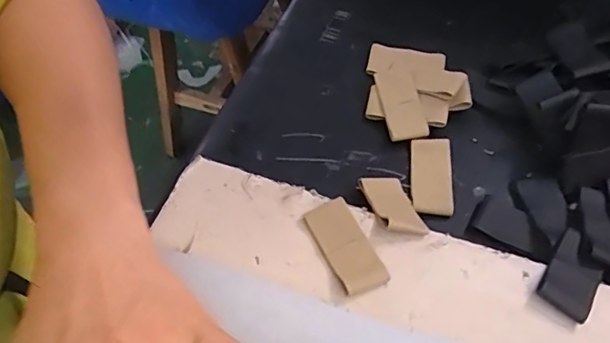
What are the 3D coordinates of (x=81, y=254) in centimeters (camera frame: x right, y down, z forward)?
(-10.7, 3.9, 23.9)

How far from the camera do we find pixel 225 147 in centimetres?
38.0

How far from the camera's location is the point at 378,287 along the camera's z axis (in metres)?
0.290

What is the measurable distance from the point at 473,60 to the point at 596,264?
0.183m

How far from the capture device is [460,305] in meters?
0.283

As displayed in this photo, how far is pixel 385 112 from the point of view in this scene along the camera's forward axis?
379 millimetres

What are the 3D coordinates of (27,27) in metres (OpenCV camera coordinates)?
(-0.164, -0.085, 0.295)

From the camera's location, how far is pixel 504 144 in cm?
37.0

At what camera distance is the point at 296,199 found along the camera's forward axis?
32.3 cm

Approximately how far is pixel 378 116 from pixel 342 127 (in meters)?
0.029

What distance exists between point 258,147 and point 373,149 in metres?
0.086

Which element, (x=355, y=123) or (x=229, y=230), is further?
(x=355, y=123)

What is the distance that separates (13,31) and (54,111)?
0.058 m

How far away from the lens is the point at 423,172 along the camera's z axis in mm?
354

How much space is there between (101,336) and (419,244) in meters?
0.182

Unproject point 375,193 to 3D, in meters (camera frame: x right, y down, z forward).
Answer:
(0.048, 0.015, 0.337)

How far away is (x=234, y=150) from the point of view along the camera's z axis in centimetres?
37.8

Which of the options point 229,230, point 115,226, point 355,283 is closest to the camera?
point 115,226

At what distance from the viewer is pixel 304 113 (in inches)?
15.71

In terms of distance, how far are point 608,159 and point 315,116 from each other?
206mm

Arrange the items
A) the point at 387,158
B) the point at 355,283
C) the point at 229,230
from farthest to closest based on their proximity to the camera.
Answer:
the point at 387,158
the point at 229,230
the point at 355,283

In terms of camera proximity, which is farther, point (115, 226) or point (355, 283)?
point (355, 283)
